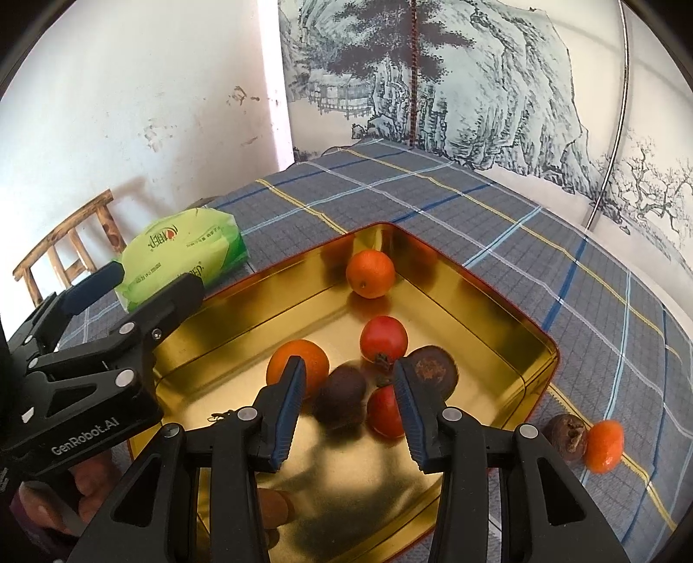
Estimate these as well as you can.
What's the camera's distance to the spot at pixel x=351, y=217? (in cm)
around 31.7cm
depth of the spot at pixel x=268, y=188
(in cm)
around 39.7cm
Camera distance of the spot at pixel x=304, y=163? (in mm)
around 474mm
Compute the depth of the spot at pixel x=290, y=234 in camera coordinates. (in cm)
around 29.6cm
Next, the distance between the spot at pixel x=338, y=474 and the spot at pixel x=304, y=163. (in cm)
around 50.4cm
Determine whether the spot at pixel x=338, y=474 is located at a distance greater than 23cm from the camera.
no
